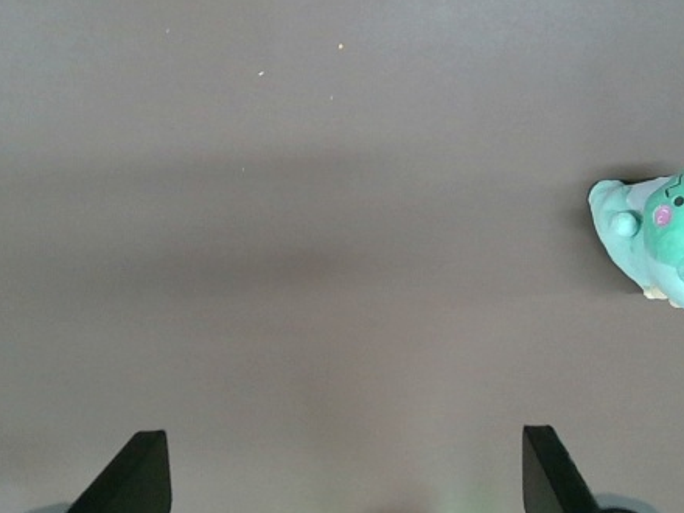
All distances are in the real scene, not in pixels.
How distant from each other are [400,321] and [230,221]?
209 millimetres

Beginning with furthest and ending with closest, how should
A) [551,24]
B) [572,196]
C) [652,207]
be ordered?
[572,196] → [551,24] → [652,207]

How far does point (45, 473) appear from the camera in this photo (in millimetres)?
755

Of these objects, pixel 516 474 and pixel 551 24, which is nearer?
pixel 551 24

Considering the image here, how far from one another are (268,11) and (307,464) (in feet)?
1.644

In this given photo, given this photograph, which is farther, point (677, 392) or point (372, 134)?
point (677, 392)

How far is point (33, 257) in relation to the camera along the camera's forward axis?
2.198 feet

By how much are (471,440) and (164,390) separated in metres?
0.355

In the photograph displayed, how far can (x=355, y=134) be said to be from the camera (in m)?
0.597

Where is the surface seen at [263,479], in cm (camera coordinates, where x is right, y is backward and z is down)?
(-9.1, -73.3, 26.2)

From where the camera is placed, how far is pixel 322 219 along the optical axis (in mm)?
628

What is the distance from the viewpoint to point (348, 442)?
27.86 inches

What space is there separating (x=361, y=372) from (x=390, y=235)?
0.531 ft

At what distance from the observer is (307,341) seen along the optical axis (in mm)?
672

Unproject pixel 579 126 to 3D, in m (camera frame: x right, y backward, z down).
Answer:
(0.235, -0.574, -0.129)

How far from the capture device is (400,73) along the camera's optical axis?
57.5 cm

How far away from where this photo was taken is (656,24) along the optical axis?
53.7 centimetres

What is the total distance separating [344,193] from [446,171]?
0.107m

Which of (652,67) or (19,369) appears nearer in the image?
(652,67)

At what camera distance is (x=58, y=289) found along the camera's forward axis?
679mm

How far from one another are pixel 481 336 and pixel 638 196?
227mm

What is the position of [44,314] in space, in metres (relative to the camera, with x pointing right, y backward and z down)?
(-0.327, -0.690, 0.063)

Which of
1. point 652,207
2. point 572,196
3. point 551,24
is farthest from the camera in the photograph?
point 572,196
